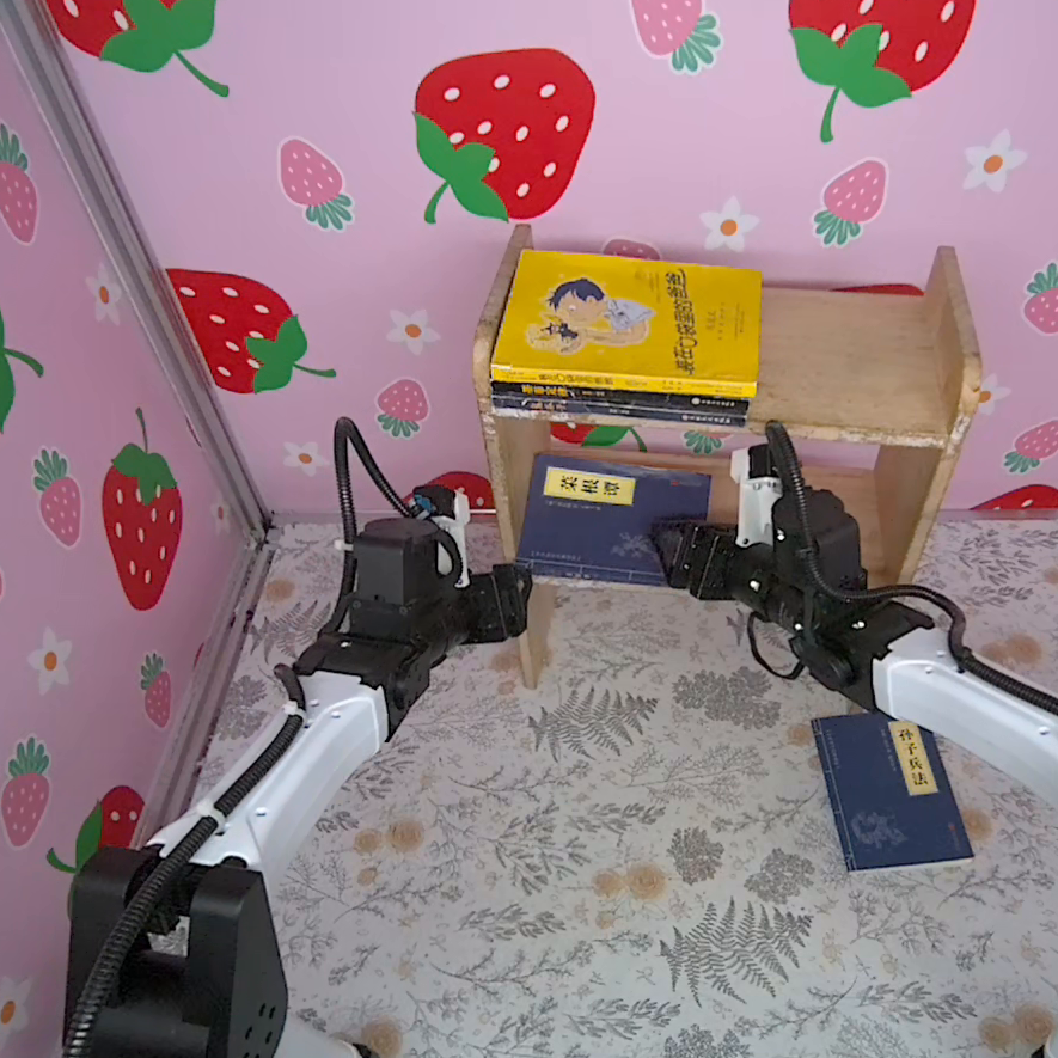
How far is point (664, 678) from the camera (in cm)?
107.4
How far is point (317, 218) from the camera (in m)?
0.95
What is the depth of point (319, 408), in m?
1.14
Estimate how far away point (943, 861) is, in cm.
91.2
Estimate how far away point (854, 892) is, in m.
0.90
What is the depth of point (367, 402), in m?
1.13
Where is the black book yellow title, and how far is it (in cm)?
(630, 405), 70.8 cm
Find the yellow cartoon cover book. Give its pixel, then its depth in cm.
(603, 322), 72.2 cm
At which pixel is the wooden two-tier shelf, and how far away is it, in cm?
(884, 368), 75.2 cm
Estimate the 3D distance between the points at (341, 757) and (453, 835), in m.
0.39
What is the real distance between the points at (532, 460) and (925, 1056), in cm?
68.4
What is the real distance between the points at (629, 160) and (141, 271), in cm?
54.5
